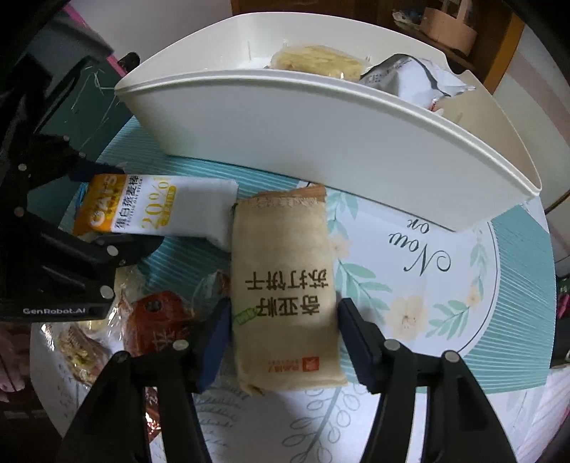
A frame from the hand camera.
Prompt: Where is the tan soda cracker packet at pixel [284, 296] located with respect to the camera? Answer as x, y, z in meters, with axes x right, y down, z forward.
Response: -0.001, 0.027, 0.112

